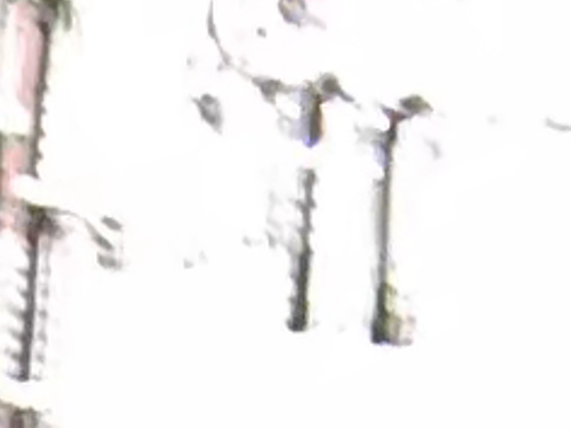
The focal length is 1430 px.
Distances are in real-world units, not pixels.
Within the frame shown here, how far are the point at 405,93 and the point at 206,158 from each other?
0.150 metres

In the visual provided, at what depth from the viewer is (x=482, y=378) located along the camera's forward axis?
93.6 cm

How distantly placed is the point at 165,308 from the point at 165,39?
0.184 m

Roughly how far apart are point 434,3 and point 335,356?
24.2 centimetres

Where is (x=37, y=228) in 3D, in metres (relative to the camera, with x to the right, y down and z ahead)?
(-0.175, 0.011, 1.038)

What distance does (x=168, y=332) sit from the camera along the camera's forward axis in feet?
3.299

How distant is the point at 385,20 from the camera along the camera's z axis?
2.966ft

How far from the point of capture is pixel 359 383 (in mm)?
954

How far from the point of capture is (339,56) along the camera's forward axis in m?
0.917

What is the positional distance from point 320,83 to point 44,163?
0.739 ft

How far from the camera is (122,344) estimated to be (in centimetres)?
102.1

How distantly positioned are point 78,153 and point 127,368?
0.507 feet

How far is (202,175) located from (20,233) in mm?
151

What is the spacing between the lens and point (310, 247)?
94.1 cm

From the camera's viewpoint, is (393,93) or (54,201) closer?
(393,93)

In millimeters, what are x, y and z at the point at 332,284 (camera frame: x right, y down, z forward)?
(31, 46, 943)

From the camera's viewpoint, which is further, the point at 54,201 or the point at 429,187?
the point at 54,201

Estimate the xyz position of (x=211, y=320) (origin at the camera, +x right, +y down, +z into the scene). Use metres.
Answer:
(-0.051, 0.073, 0.988)

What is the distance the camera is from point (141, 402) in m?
1.020

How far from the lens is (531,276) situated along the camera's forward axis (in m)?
0.918
